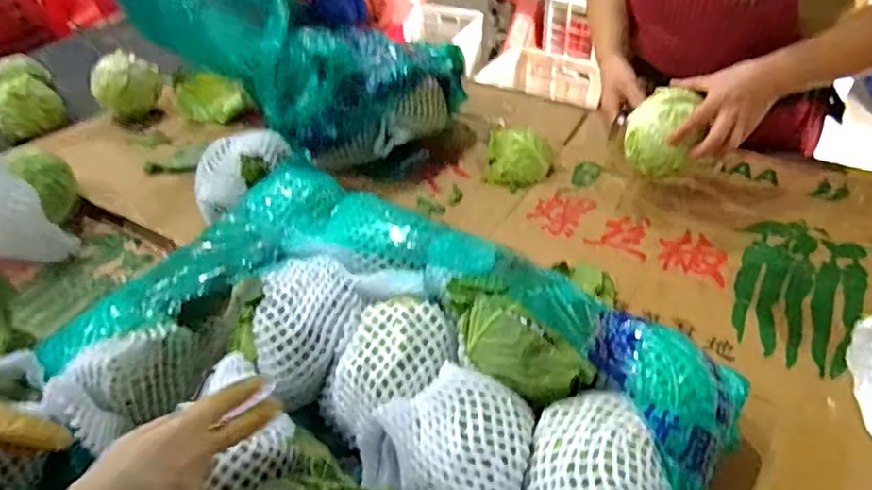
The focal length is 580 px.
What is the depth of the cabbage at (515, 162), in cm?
96.9
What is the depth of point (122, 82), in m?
1.097
